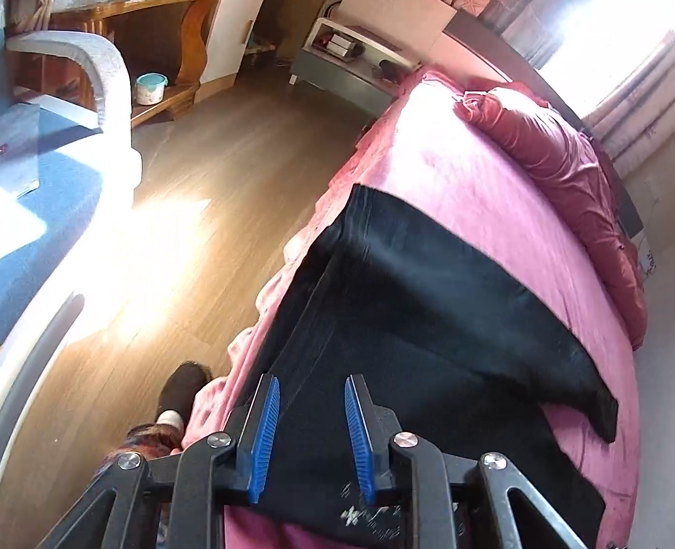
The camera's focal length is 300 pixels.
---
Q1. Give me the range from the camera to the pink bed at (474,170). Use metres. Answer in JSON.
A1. {"estimate_m": 0.632}

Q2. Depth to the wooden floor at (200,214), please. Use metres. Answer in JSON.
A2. {"estimate_m": 0.798}

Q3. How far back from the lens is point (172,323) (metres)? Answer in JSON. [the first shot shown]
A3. {"estimate_m": 0.626}

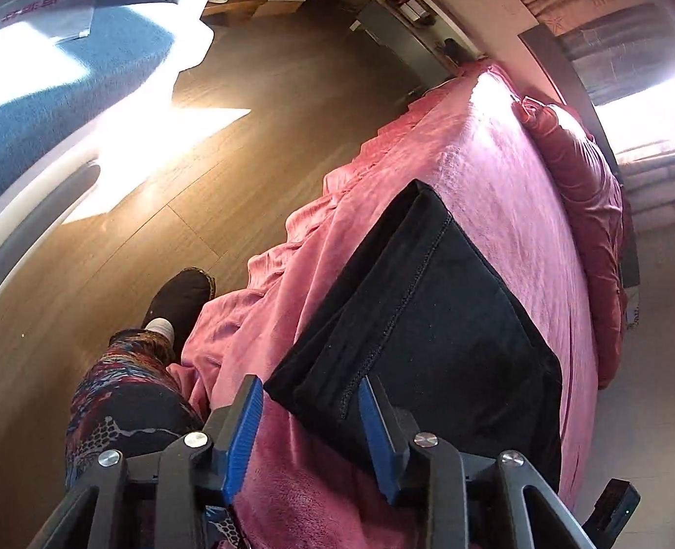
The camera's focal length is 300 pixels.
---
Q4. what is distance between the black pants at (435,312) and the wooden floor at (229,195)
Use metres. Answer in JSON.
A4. {"estimate_m": 0.578}

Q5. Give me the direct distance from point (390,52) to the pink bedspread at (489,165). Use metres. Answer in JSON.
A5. {"estimate_m": 1.253}

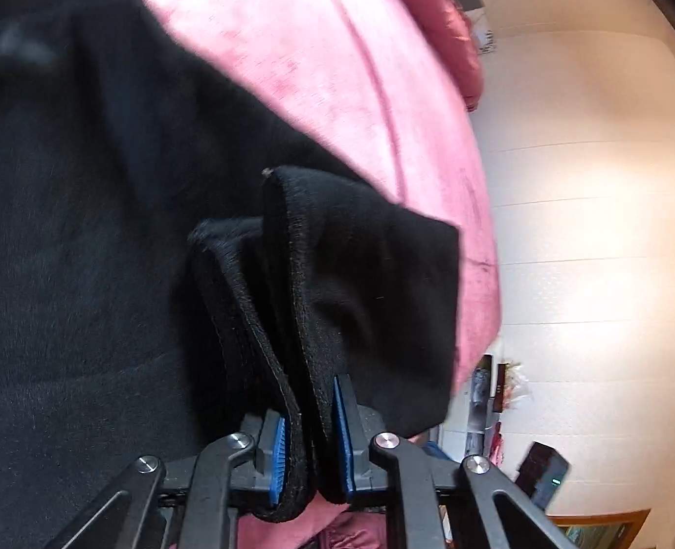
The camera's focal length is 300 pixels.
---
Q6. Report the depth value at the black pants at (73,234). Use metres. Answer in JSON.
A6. {"estimate_m": 0.075}

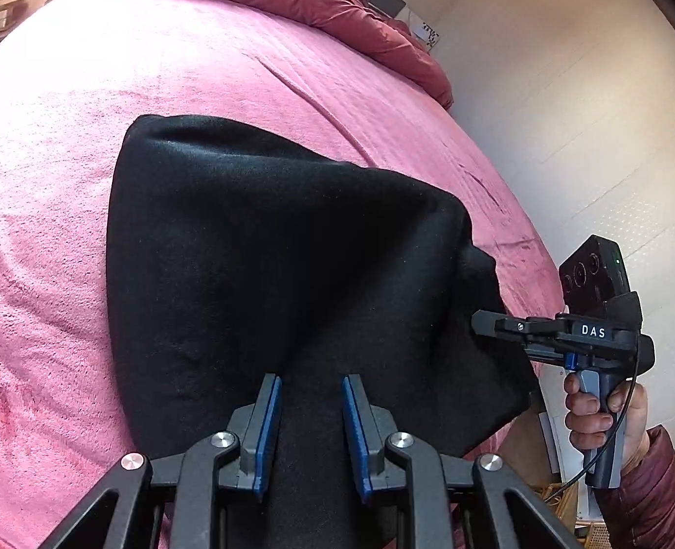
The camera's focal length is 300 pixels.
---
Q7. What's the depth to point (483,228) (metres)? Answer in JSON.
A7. {"estimate_m": 0.560}

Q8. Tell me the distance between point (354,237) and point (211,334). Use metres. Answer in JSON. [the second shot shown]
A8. {"estimate_m": 0.207}

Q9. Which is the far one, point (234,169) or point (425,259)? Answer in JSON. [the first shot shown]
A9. {"estimate": "point (234,169)"}

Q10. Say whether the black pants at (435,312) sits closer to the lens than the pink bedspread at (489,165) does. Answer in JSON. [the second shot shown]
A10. {"estimate": true}

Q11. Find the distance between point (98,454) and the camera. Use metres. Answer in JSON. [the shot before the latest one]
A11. {"estimate_m": 0.068}

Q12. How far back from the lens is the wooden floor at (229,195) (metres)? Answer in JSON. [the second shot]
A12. {"estimate_m": 0.639}

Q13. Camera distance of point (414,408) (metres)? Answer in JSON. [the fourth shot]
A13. {"estimate_m": 0.158}

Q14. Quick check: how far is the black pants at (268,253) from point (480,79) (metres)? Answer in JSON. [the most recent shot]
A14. {"estimate_m": 2.317}

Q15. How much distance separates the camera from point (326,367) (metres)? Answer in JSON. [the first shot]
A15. {"estimate_m": 0.234}

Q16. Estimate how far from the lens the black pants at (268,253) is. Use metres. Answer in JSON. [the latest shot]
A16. {"estimate_m": 0.148}

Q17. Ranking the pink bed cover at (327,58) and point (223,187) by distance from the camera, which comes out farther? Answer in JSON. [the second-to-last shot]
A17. {"estimate": "pink bed cover at (327,58)"}

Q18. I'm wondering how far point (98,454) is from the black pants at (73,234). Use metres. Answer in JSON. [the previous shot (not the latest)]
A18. {"estimate_m": 0.081}

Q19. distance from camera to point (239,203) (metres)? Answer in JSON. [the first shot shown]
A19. {"estimate_m": 0.876}

